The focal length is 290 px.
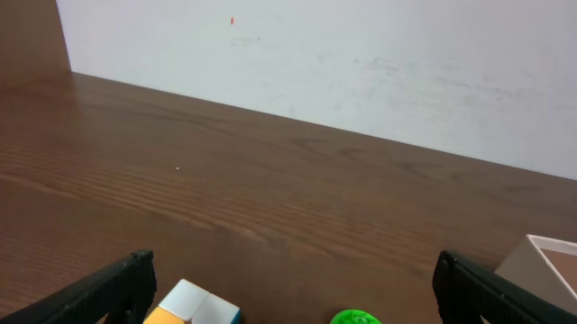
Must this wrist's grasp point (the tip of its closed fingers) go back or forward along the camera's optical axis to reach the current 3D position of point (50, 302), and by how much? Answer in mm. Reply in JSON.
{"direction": "back", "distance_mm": 34}

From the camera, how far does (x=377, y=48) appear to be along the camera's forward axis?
52.5 centimetres

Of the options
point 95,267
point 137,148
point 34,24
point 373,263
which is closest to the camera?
point 95,267

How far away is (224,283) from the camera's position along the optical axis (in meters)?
0.272

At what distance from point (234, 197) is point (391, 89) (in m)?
0.370

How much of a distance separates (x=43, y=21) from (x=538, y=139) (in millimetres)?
989

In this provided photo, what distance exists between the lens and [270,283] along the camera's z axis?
0.918 ft

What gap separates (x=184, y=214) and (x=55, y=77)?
1.647 feet

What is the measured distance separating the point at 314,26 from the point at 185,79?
286 mm

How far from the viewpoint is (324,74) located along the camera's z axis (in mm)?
562

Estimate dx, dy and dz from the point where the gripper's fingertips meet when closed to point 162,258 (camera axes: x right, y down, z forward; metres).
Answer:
(-0.122, 0.060, 0.186)

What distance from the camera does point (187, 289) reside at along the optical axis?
0.206 meters

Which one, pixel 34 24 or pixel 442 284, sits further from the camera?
pixel 34 24

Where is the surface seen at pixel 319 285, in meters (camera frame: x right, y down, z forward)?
(0.029, 0.122, 0.288)

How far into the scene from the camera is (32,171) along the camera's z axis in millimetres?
351

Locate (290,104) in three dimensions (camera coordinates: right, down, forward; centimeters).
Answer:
(0.1, -11.8, 60.4)

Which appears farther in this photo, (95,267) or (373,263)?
(373,263)

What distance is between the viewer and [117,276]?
0.077 m

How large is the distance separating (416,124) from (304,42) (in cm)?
27.4

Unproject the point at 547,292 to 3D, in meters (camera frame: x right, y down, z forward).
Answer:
(0.205, 0.104, 0.231)

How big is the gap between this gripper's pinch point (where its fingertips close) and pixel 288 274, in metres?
0.211

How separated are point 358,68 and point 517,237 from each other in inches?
14.53

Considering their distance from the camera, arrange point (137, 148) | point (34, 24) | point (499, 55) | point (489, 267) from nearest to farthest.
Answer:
point (489, 267) < point (137, 148) < point (499, 55) < point (34, 24)

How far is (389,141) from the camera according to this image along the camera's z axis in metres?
0.608

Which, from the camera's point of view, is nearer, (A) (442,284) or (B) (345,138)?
(A) (442,284)

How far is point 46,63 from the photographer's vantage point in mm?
585

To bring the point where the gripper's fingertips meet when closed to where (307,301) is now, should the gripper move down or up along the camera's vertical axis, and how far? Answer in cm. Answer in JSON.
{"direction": "down", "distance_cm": 9.6}
